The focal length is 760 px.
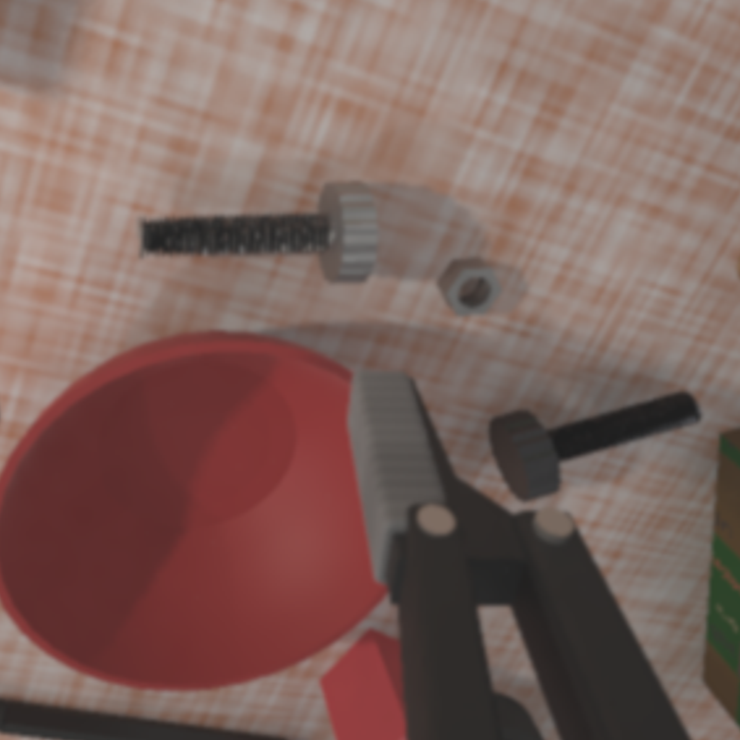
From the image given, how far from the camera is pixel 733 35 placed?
0.235m

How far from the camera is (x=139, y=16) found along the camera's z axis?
177 mm

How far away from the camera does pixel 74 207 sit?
0.198m

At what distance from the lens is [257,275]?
22.7cm

